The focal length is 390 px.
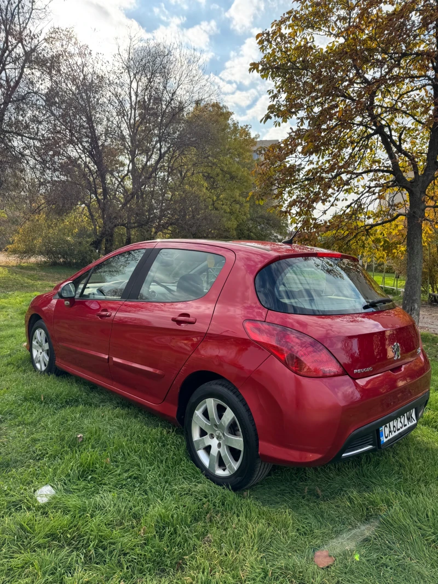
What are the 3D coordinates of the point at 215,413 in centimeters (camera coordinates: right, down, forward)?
(-2, 79, 255)

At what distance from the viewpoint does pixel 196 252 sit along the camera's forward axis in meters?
3.12

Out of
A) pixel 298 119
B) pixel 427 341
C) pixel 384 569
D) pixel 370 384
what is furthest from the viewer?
pixel 427 341

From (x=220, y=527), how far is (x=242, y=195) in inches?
1132

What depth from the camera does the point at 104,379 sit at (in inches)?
142

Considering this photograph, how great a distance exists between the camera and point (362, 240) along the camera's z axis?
8.20 metres

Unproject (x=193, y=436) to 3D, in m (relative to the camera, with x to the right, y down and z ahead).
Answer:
(-0.18, 1.00, 2.71)

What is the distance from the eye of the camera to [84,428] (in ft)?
10.5

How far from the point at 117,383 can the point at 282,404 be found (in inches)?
70.1

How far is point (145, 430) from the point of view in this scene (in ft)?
10.4

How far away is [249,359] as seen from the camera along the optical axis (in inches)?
91.7

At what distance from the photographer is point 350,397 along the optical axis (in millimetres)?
2178

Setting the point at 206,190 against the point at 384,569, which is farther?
the point at 206,190

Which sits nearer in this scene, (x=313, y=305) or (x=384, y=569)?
(x=384, y=569)

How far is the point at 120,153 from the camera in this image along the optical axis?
66.3ft

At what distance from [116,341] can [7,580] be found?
180cm

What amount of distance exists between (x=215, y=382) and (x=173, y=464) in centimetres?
73

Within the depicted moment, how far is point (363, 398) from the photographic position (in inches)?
87.6

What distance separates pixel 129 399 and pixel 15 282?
14.0 meters

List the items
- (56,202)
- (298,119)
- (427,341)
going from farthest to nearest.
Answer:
(56,202), (427,341), (298,119)

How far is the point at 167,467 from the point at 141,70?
22.0 metres

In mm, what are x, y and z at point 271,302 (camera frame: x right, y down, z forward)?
(328, 63, 2445)

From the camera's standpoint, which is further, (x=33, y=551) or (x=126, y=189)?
(x=126, y=189)
